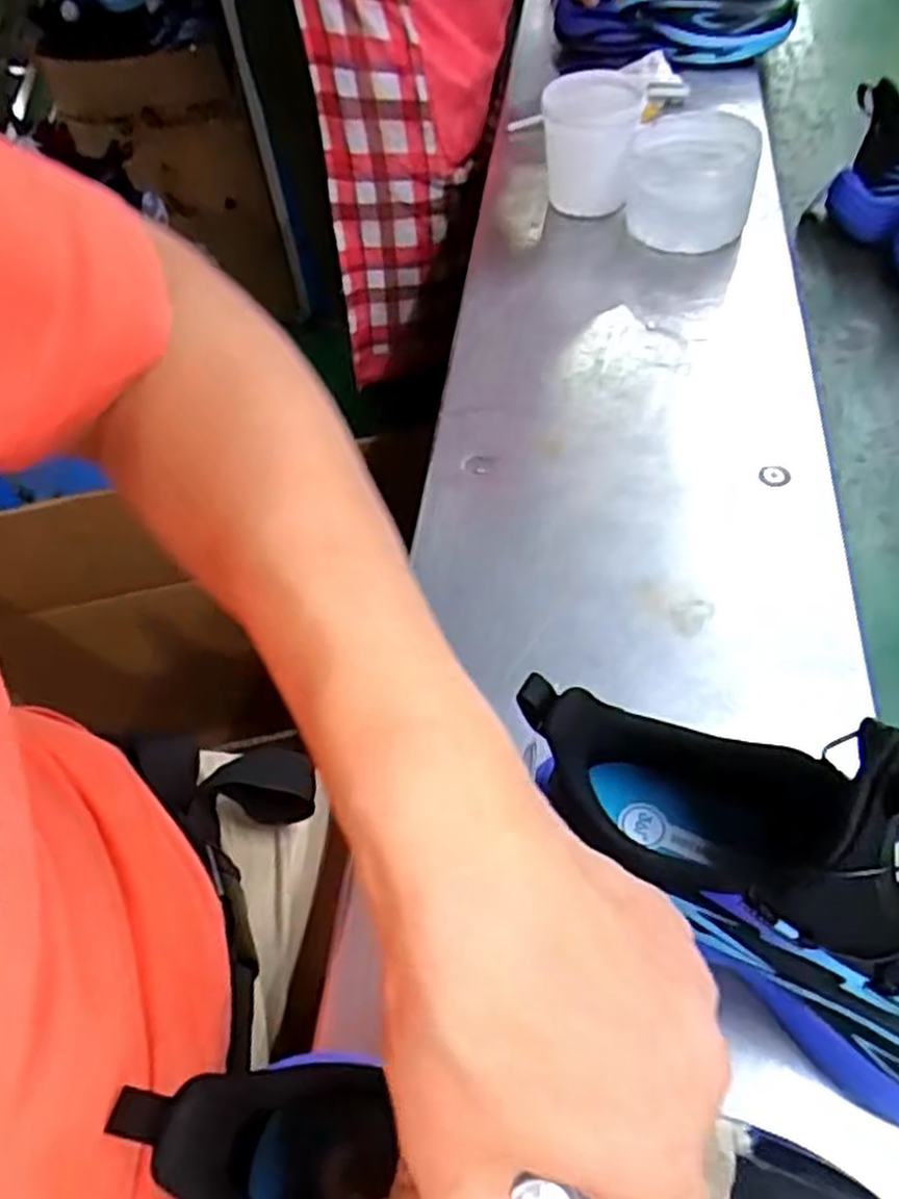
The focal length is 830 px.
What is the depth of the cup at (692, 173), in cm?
63.9
